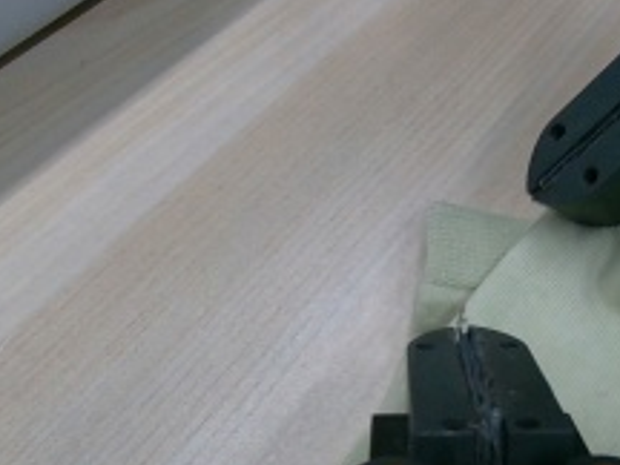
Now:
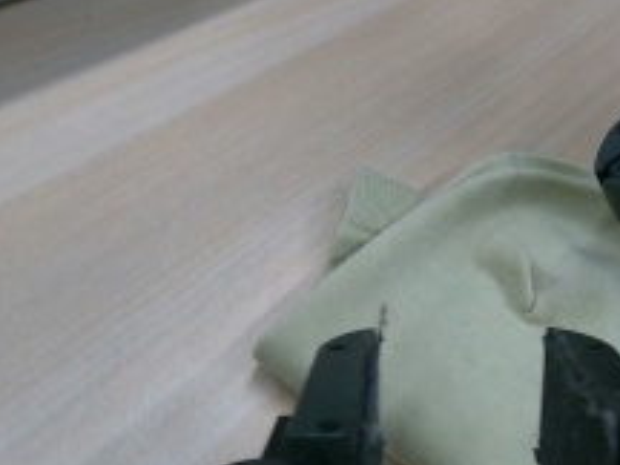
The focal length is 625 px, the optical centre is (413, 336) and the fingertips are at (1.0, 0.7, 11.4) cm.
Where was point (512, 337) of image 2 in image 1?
out of view
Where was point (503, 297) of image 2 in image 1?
out of view
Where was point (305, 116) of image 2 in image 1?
[355, 130]
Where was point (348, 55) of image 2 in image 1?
[394, 37]
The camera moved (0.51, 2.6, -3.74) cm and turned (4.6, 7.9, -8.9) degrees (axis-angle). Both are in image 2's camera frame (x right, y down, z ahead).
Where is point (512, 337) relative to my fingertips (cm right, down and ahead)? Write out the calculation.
Match in image 1: out of view, so can't triangulate
Estimated depth ≈ 15.5 cm
Right of the camera = (x - centre x) × depth / focal length = (512 - 413) × 15.5 / 625 = 2.5 cm
Down from the camera = (y - centre y) × depth / focal length = (337 - 336) × 15.5 / 625 = 0.0 cm
From the fingertips = (right, down, depth) - fingertips = (2.5, 0.0, 15.5) - (1.0, 0.7, 11.4) = (1.5, -0.7, 4.1) cm
Between the fingers? no
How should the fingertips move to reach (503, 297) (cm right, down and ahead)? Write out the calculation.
Match in image 1: out of view, so can't triangulate
Estimated depth ≈ 16.1 cm
Right of the camera = (x - centre x) × depth / focal length = (503 - 413) × 16.1 / 625 = 2.3 cm
Down from the camera = (y - centre y) × depth / focal length = (297 - 336) × 16.1 / 625 = -1.0 cm
From the fingertips = (right, down, depth) - fingertips = (2.3, -1.0, 16.1) - (1.0, 0.7, 11.4) = (1.3, -1.7, 4.7) cm
Between the fingers? no
